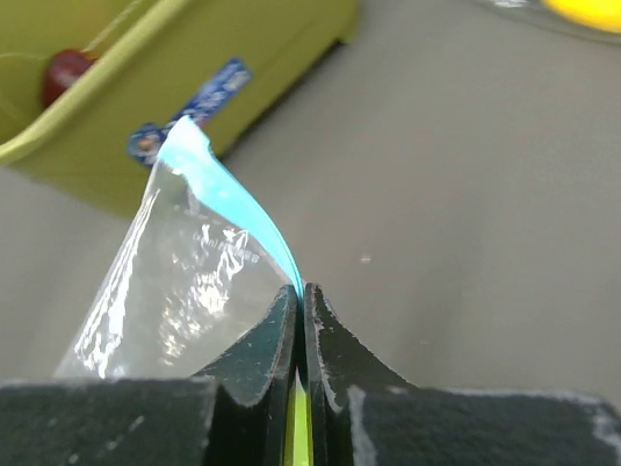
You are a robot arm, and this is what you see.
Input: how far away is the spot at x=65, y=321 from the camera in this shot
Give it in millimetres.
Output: Depth: 464 millimetres.
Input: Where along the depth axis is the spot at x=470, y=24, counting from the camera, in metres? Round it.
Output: It's roughly 0.41 metres from the lens.
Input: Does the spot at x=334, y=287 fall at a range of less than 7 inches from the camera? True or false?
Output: False.
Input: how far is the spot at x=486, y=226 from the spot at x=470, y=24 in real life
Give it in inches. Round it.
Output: roughly 8 inches
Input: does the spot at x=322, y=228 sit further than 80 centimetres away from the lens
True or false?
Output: False.
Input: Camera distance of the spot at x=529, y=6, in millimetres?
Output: Maybe 381 millimetres.
